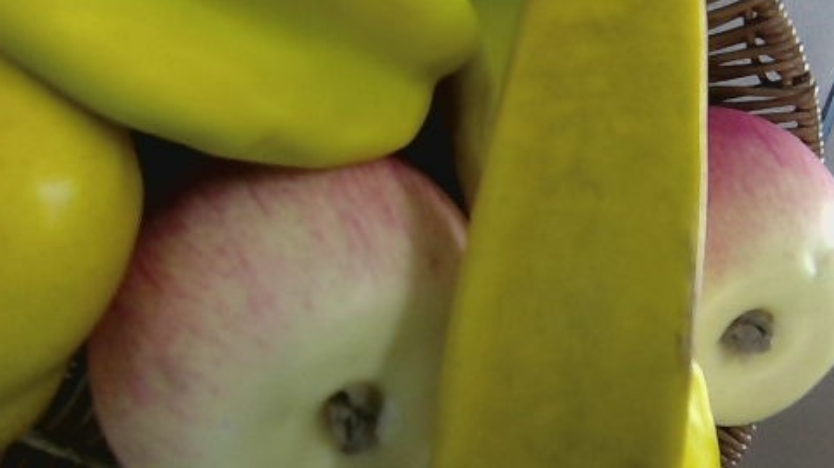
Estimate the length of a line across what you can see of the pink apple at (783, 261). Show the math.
True span ≈ 6.9 cm
Edges: (773, 413), (792, 136)
Span in pixels = √((792 - 773)² + (413 - 136)²) = 278 px
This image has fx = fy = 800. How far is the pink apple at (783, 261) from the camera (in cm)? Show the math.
Distance from the camera = focal length × true span / span in pixels = 800 × 6.9 / 278 = 19.9 cm
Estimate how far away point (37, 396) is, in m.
0.141
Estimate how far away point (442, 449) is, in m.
0.119
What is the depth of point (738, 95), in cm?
23.5
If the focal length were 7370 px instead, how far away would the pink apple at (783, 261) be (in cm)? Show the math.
Distance from the camera = focal length × true span / span in pixels = 7370 × 6.9 / 278 = 182.9 cm
